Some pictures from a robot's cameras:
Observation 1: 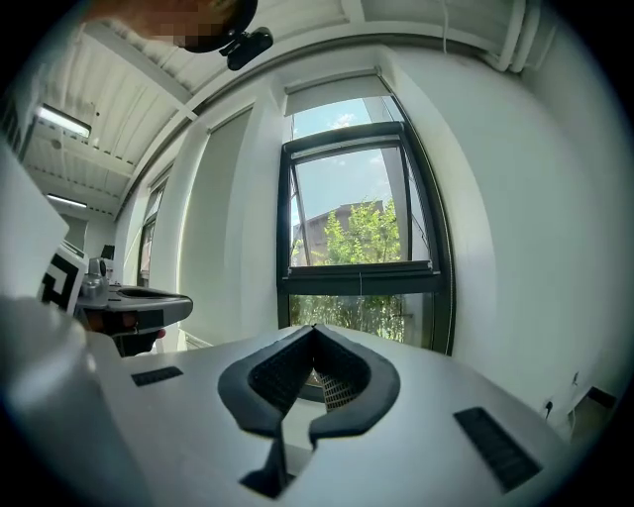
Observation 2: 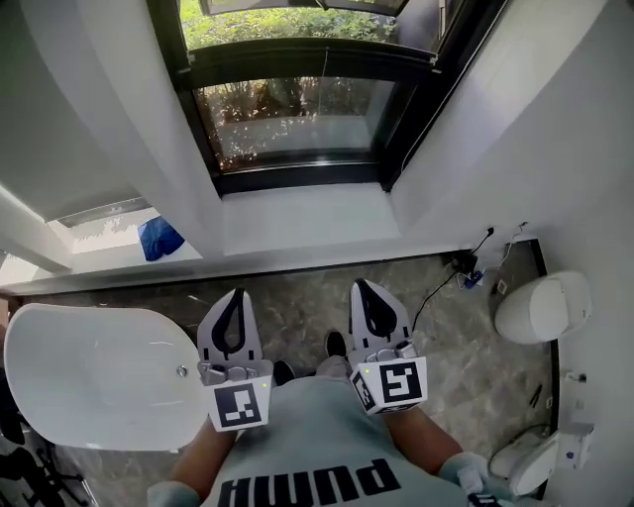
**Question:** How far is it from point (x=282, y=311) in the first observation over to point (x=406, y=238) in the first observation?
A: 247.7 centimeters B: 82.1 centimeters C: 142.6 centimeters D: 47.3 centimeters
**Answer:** B

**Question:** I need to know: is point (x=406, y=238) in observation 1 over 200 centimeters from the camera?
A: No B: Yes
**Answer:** A

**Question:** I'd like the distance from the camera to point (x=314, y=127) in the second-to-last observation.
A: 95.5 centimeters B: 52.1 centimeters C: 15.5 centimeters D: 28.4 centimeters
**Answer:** A

